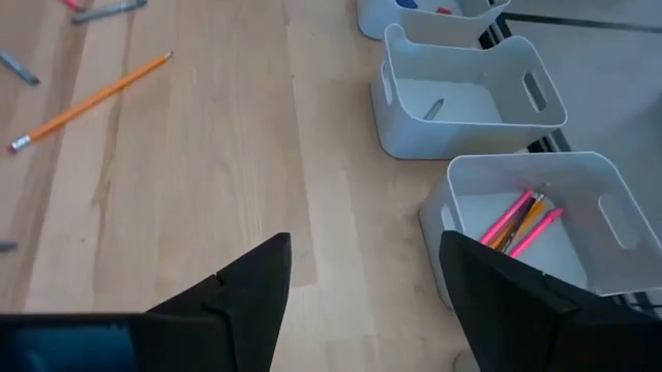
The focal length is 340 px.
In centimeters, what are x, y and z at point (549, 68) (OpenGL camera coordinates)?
(124.5, 68.3, -189.7)

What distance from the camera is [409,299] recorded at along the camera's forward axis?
0.32 metres

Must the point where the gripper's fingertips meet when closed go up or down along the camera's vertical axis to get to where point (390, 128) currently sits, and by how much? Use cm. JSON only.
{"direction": "up", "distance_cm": 8.2}

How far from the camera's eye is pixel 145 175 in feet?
1.07

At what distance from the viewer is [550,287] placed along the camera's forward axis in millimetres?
67

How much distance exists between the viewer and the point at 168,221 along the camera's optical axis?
0.31 meters

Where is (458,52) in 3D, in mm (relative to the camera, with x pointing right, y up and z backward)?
(158, 170, -416)

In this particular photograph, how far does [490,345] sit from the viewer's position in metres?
0.08

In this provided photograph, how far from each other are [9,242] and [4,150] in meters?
0.10

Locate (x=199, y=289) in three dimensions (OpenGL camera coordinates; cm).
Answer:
(-2.6, -2.0, -6.6)

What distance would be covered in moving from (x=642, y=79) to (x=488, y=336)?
2779 millimetres

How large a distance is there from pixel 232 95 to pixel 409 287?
286 mm

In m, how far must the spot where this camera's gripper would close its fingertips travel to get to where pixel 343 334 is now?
0.22

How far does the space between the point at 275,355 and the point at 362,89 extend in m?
0.32

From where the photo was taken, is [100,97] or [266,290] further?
[100,97]

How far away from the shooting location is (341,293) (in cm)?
31.2

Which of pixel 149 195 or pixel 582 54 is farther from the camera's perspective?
pixel 582 54

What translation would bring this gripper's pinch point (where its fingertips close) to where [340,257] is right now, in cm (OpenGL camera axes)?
(-0.2, -5.0, -21.8)

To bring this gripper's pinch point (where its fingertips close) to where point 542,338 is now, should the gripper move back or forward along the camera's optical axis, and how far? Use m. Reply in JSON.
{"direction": "back", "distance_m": 0.048}

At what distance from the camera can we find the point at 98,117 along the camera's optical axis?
0.34 metres

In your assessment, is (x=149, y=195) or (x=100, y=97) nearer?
(x=149, y=195)

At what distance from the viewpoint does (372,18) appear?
44.8 cm

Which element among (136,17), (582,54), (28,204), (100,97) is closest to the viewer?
(28,204)

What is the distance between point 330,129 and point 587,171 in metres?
0.28

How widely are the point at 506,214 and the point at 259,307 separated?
36.8 centimetres

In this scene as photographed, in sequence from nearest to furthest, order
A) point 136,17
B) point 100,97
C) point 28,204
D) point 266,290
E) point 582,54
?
1. point 266,290
2. point 28,204
3. point 100,97
4. point 136,17
5. point 582,54

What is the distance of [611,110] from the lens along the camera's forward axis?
6.038 ft
